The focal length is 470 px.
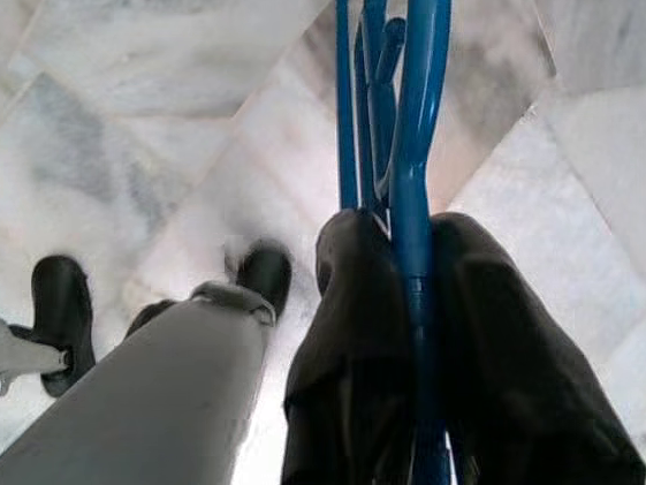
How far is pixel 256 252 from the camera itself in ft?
2.102

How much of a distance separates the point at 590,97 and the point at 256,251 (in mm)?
522

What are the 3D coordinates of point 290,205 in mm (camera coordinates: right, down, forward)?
(-45, -50, 650)

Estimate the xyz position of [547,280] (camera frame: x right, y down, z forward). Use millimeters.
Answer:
(323, 55, 664)

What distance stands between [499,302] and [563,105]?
27.73 inches

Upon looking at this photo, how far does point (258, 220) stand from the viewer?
650mm

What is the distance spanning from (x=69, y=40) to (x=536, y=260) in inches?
28.22

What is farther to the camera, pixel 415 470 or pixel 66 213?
pixel 66 213

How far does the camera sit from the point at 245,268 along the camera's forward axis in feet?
2.079

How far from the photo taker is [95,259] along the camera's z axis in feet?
2.131

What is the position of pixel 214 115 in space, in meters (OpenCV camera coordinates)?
(-0.149, -0.174, 0.649)

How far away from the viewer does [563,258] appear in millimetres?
663

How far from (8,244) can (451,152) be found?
626mm

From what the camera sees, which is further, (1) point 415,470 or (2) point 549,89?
(2) point 549,89

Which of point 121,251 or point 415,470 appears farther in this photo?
point 121,251

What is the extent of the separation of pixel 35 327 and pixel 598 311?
0.768 m

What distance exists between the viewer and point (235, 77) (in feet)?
2.128

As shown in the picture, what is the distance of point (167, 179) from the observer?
2.129ft

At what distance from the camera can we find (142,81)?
64.8cm

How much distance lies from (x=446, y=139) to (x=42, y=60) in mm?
565

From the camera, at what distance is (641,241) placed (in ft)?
2.182
